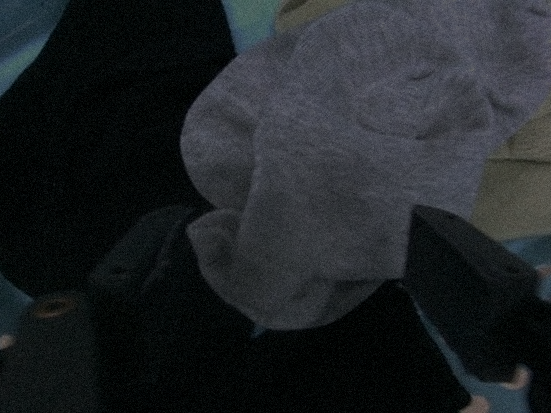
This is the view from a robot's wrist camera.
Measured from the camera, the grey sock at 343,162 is 10.2 cm away.
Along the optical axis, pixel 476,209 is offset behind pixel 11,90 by 2.9 cm.
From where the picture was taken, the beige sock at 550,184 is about 14.6 cm away.
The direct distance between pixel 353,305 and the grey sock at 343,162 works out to 6.2 cm.
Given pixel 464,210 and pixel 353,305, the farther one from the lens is pixel 353,305.
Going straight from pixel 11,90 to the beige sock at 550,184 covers 19.9 cm.
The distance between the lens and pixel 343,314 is 14.1 cm.
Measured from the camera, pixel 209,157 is 12.8 cm away.
